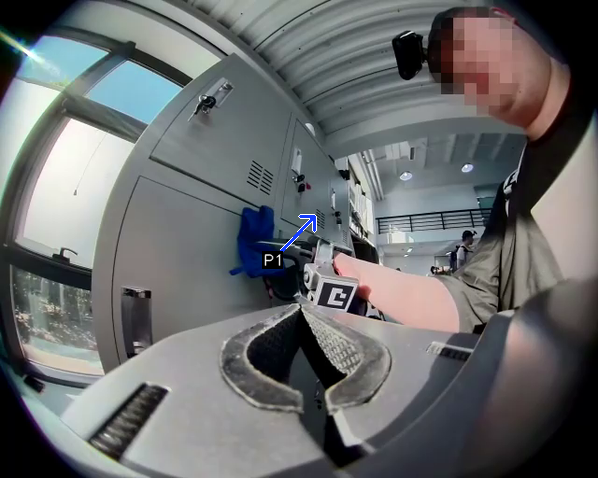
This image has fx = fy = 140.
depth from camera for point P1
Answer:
It's about 49 cm away.
